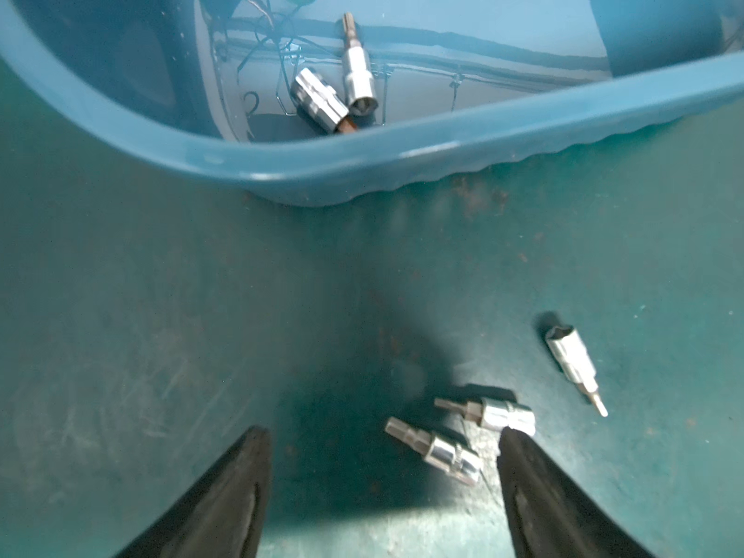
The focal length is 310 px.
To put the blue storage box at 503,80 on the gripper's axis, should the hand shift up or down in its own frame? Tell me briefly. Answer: Shift up.
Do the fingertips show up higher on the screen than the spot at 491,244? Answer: No.
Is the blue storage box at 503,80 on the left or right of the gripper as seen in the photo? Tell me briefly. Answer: I'm going with right.
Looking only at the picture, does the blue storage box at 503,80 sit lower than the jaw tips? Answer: No.
